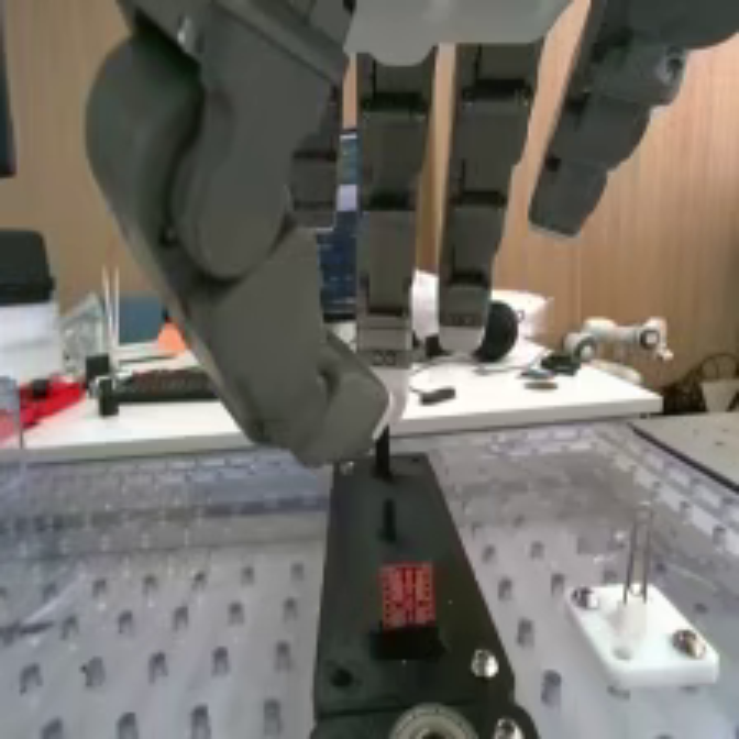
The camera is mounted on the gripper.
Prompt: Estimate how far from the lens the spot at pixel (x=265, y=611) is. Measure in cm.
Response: Close to 20.3cm.

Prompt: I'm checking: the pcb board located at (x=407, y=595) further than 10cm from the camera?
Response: Yes.

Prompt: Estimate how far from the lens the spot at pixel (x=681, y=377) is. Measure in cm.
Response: Somewhere near 285.2cm.

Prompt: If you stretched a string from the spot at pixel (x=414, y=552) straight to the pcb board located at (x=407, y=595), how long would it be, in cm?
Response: Just about 5.3cm.

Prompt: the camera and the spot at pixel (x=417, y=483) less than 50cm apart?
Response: Yes.

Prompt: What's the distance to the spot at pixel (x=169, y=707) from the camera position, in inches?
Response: 6.3in, roughly.

